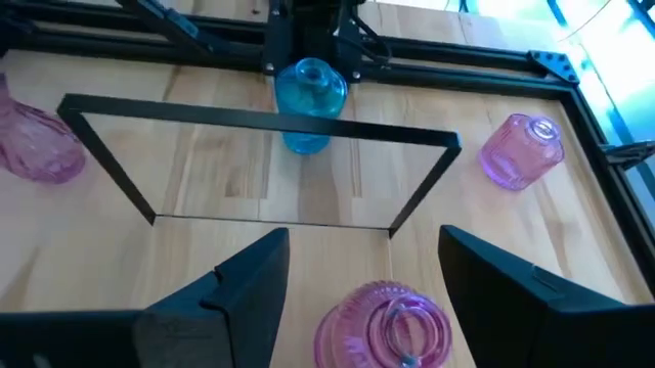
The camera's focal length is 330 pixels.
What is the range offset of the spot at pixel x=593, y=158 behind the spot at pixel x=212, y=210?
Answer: 3.9 inches.
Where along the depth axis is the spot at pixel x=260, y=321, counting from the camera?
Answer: 3.0 inches.
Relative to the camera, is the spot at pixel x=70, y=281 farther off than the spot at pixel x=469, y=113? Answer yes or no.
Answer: No.
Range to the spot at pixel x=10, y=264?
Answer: 11.0 inches.
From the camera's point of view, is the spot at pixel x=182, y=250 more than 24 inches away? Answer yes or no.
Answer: No.
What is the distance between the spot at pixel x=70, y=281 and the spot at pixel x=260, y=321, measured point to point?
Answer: 11.6 inches.
